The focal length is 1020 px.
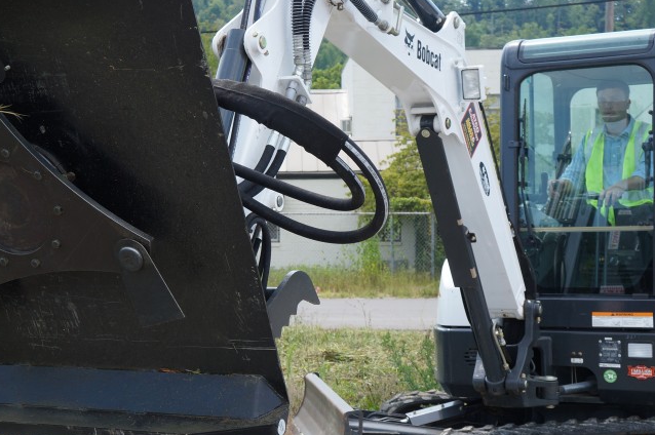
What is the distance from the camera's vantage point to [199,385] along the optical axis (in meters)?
2.91

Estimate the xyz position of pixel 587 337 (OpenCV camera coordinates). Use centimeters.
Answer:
(144, 66, 574)

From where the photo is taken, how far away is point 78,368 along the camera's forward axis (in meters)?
3.03

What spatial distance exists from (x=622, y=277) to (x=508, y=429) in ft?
3.50

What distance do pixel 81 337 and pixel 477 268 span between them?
2.83 meters

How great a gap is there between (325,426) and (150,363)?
10.3 feet

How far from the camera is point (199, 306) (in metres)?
2.88

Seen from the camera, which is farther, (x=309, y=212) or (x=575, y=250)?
(x=309, y=212)

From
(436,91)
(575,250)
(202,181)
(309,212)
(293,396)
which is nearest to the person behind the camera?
(202,181)

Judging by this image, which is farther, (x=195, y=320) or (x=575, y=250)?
(x=575, y=250)

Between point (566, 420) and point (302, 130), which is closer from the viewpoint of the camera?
point (302, 130)

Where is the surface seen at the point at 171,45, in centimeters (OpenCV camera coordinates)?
(-40, -44, 260)

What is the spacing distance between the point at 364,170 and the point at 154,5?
949 mm

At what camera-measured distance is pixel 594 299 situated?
5777mm

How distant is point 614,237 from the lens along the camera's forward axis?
5835mm

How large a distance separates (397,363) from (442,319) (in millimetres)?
2439

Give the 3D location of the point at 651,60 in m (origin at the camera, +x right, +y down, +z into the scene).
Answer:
(1.76, -0.86, 5.70)

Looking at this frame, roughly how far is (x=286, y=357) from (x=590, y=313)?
12.3 feet

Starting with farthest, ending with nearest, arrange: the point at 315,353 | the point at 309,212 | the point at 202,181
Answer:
1. the point at 309,212
2. the point at 315,353
3. the point at 202,181

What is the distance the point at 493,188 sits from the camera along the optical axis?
5.38 meters

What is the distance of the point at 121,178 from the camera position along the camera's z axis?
279 cm

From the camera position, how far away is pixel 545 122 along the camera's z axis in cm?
601

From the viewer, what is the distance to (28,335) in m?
3.03
